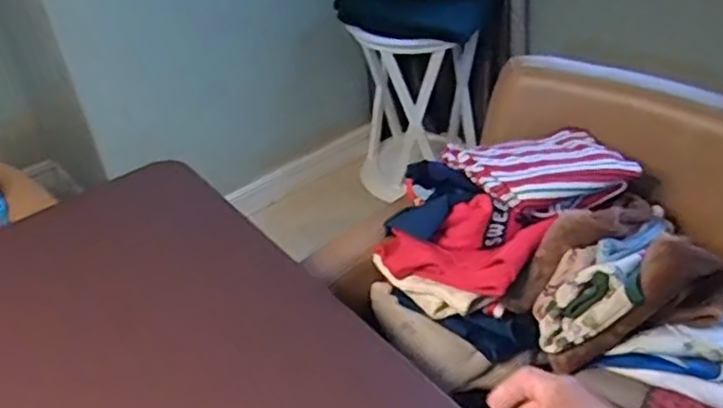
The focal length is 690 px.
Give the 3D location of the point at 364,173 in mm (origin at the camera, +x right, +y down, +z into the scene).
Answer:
(11, -101, 2298)

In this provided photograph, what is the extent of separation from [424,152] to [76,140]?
1267 mm

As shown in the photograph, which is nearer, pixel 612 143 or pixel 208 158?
pixel 612 143

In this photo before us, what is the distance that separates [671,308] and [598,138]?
0.317 metres

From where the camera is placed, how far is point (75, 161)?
2487 millimetres

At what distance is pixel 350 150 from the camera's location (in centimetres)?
228.0

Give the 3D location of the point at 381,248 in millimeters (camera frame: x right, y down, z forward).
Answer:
(29, 66, 1022)

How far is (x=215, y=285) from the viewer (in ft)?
2.525

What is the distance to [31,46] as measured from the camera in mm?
2355

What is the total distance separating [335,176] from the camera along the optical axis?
228.7 cm

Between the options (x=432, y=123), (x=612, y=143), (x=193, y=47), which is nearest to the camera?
(x=612, y=143)

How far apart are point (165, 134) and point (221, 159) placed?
0.629 feet

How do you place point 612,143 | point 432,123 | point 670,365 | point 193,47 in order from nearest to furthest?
point 670,365 < point 612,143 < point 193,47 < point 432,123

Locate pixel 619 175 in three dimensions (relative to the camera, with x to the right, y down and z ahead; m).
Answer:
(0.363, -0.040, 0.967)

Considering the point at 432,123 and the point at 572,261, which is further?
the point at 432,123

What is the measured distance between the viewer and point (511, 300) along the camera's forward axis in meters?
0.953

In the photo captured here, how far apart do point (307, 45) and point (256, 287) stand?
4.915ft

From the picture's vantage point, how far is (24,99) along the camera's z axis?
2399 mm

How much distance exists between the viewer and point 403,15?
2.091 metres

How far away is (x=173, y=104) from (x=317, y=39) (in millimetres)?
481

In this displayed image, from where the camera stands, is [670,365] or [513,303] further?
[513,303]

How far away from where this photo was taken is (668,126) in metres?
1.006

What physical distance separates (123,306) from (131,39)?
138.2cm
